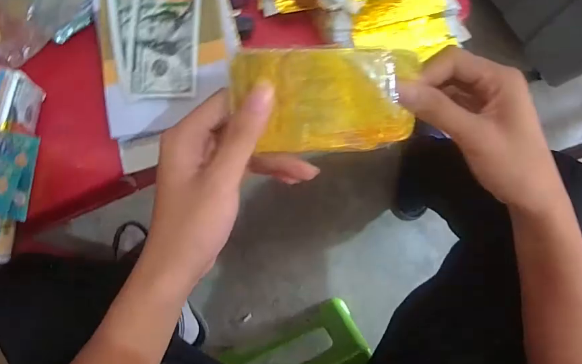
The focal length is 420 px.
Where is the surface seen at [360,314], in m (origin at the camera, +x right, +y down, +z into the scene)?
(0.136, 0.272, 0.807)

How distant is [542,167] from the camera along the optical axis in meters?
0.24

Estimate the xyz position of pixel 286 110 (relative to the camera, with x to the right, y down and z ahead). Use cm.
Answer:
(-0.3, -4.6, 26.8)

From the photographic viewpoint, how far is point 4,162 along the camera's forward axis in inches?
9.64

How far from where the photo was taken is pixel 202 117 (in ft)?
0.86

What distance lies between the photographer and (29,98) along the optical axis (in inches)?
11.28

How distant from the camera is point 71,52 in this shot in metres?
0.34

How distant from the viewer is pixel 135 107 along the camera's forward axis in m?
0.32

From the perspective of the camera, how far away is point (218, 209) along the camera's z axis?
0.25m

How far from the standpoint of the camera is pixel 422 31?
34.2cm

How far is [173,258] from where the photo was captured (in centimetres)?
24.8

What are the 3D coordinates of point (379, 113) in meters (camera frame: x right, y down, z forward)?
(0.060, -0.045, 0.271)
